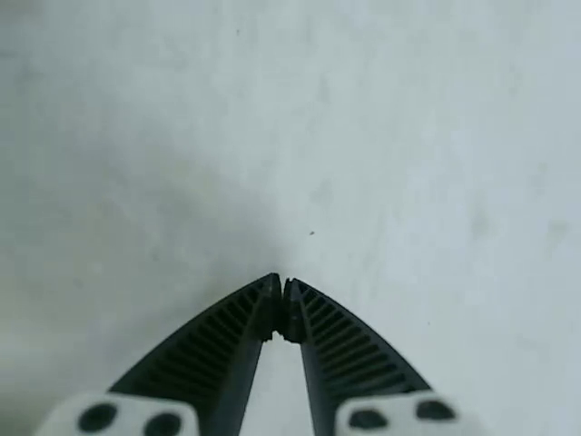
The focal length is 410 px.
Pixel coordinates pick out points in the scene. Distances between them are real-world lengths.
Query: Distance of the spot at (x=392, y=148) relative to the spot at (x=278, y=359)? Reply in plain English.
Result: Around 3.5 inches.
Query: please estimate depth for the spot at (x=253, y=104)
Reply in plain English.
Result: That's 5.4 inches.
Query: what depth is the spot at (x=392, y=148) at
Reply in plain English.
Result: Its depth is about 6.1 inches.
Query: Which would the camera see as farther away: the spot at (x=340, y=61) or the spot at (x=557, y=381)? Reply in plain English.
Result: The spot at (x=557, y=381) is the more distant one.
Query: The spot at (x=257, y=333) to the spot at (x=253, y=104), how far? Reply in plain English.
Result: About 3.0 inches, straight-line.
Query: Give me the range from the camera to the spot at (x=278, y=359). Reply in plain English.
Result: It's 6.0 inches away.
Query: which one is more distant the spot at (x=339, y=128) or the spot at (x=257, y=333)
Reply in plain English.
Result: It would be the spot at (x=339, y=128).
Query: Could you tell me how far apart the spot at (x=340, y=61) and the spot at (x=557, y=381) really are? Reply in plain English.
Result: Just about 7.1 inches.
